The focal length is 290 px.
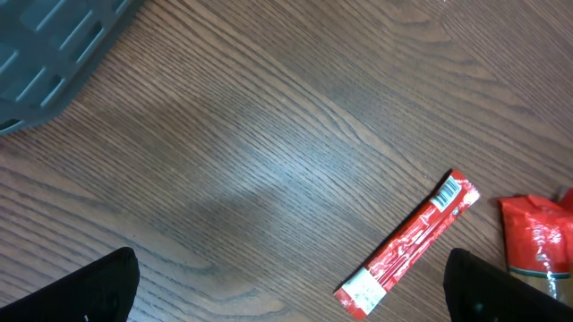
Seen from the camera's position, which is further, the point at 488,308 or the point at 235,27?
the point at 235,27

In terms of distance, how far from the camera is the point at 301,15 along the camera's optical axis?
23.9cm

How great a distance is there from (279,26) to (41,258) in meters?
0.241

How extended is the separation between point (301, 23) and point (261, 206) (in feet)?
0.500

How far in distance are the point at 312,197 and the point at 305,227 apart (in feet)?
0.082

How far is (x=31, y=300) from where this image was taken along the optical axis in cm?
6.2

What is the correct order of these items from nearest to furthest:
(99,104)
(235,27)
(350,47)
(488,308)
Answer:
1. (488,308)
2. (99,104)
3. (235,27)
4. (350,47)

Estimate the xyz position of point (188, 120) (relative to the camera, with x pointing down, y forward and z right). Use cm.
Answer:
(-3.1, 21.7, -7.4)

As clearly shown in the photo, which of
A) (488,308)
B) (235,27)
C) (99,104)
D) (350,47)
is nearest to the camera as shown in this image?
(488,308)

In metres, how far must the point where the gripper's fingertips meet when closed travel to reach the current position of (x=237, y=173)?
0.136

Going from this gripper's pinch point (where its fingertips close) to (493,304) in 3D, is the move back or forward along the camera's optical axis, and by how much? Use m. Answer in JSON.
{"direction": "back", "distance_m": 0.028}

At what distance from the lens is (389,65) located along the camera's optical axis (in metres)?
0.256

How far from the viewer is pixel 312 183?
0.778ft

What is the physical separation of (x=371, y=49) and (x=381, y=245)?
0.557ft

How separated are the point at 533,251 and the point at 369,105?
0.196 m

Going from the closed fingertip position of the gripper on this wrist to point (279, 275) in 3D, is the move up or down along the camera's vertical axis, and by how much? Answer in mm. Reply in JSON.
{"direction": "down", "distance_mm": 56}

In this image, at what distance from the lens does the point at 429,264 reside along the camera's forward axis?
25.9cm

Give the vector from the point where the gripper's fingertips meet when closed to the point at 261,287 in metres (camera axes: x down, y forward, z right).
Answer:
(0.065, 0.131, -0.019)

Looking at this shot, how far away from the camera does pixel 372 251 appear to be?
0.811 ft

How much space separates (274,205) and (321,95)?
0.098 meters

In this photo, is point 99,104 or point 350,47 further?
point 350,47

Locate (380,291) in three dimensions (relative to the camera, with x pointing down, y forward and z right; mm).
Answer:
(107, 238, 76)

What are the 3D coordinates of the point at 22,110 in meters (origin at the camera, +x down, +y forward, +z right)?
(-0.026, 0.144, -0.132)

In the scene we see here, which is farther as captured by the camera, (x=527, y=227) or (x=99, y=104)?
(x=527, y=227)

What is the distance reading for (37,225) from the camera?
194 millimetres

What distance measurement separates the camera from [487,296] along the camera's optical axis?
0.070 metres

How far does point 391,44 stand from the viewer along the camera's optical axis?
0.257 meters
